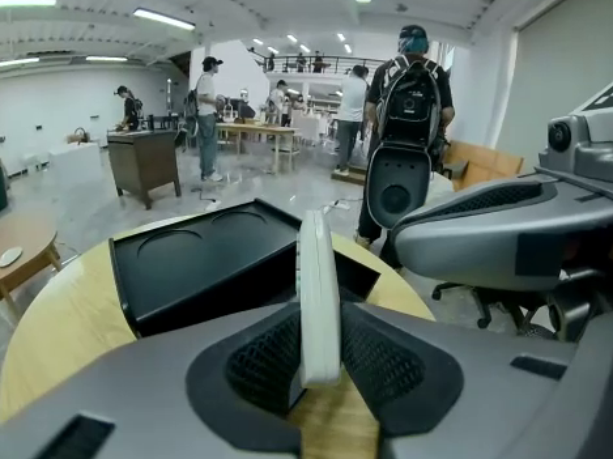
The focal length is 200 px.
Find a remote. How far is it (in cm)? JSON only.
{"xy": [316, 292], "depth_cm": 9.8}
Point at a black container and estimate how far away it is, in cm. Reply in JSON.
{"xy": [213, 260], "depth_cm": 21.0}
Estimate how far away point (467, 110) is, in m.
2.501
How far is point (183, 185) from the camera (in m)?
2.432
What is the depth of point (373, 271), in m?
0.248
